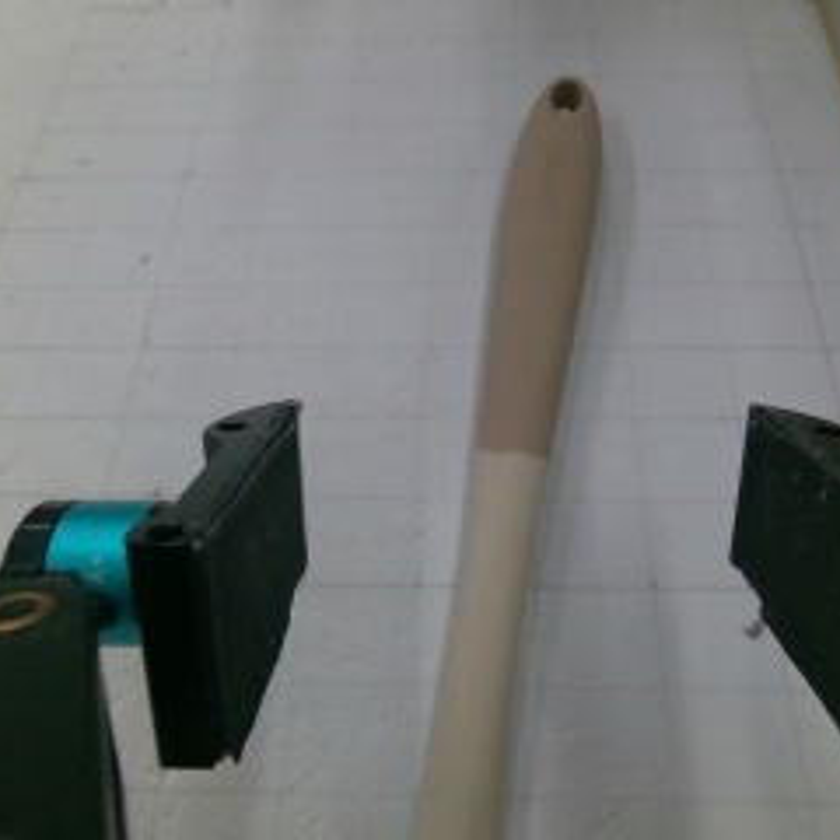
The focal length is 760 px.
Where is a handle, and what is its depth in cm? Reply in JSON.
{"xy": [530, 351], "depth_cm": 16.6}
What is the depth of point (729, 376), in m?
0.18
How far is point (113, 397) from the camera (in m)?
0.18
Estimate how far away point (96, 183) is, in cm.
21.5
